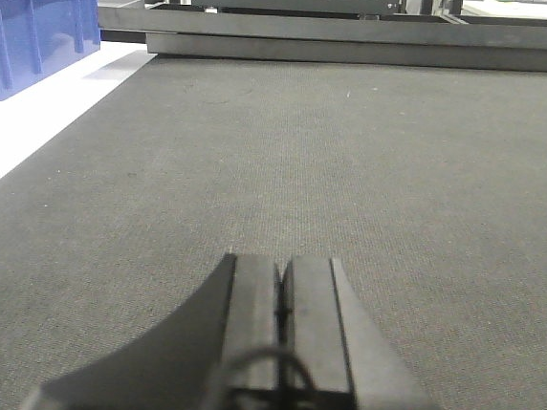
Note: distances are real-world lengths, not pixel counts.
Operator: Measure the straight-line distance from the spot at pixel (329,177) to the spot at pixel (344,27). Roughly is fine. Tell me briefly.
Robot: Close to 60 cm.
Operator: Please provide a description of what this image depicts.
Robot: The image shows a broad, mostly empty dark grey surface with gripper fingers at the bottom edge, part of a blue plastic object at the upper left, and a grey horizontal bar across the top.
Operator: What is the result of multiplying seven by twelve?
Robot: Eighty-four.
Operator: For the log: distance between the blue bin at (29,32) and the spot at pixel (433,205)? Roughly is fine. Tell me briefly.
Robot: 71 cm
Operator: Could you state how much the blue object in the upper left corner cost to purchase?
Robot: Its purchase price cannot be determined from the photo.
